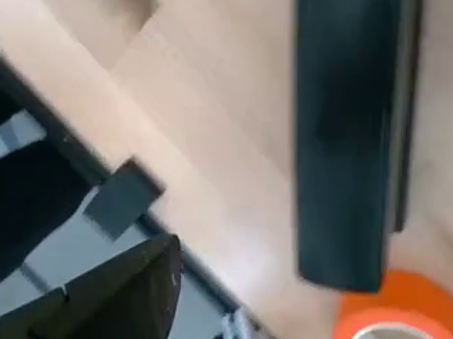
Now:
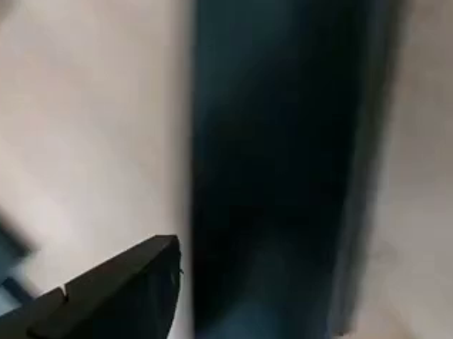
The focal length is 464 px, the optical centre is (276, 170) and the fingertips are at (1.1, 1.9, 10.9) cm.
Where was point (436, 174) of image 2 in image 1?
out of view
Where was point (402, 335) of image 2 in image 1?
[440, 233]
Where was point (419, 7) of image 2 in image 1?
out of view
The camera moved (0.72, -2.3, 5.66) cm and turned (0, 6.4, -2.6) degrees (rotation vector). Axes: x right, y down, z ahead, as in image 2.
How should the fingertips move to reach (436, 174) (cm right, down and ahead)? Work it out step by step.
Same point in image 1: out of view, so can't triangulate
Depth by eye: about 12.0 cm
Right of the camera = (x - centre x) * depth / focal length = (436 - 276) * 12.0 / 464 = 4.1 cm
Down from the camera = (y - centre y) * depth / focal length = (174 - 170) * 12.0 / 464 = 0.1 cm
Offset = (right, down, depth) - fingertips = (4.1, 0.1, 12.0) - (1.1, 1.9, 10.9) = (3.0, -1.8, 1.1) cm
Between the fingers? no
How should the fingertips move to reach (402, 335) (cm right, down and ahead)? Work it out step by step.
Same point in image 1: (440, 233)
Lens distortion: small
Without the rotation = (440, 233) rotated by (0, -6.4, 2.6) degrees = (381, 237)
Shift in y = 237 - 335 = -98 px
Pixels from centre = 237 - 170 = 67 px
Depth = (focal length * move down - pixels from centre * move ahead) / shift = (464 * (-2.3) - 67 * 5.66) / (-98) = (-1067.2 - 379.22) / (-98) = -1446.42 / (-98) = 14.8 cm
Right of the camera = (x - centre x) * depth / focal length = (402 - 276) * 14.8 / 464 = 4.0 cm
Down from the camera = (y - centre y) * depth / focal length = (335 - 170) * 14.8 / 464 = 5.3 cm
Offset = (right, down, depth) - fingertips = (4.0, 5.3, 14.8) - (1.1, 1.9, 10.9) = (2.9, 3.4, 3.9) cm
Between the fingers? no
